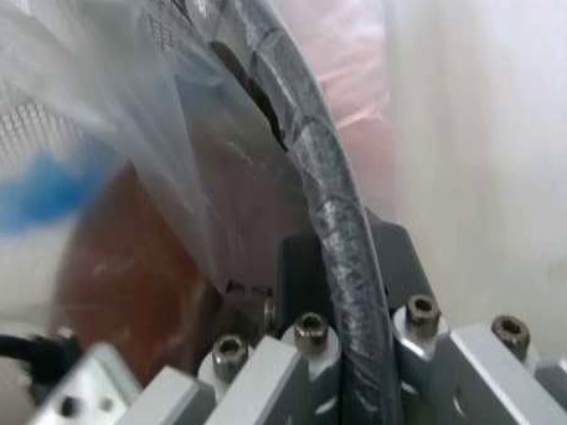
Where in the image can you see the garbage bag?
[58,181]

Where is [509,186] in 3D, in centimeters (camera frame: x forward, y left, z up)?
(39.6, -22.5, 1.9)

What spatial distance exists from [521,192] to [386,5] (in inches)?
7.63

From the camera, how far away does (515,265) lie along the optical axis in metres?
0.420

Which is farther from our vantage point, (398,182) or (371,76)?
(398,182)

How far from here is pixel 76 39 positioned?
5.70 inches

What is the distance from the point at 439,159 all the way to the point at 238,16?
0.342 m

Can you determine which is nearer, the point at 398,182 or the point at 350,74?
the point at 350,74

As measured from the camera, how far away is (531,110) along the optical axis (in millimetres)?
371

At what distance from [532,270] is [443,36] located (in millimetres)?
211

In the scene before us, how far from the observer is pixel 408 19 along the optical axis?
363 mm

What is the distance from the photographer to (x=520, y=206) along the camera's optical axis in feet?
1.312

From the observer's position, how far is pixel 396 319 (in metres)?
0.092

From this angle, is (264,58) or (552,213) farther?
(552,213)

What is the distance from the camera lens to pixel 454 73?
1.219 feet

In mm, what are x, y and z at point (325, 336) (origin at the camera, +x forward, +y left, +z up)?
(88, -9, -20)

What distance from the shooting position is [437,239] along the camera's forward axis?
424mm

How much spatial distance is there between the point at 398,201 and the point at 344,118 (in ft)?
0.366
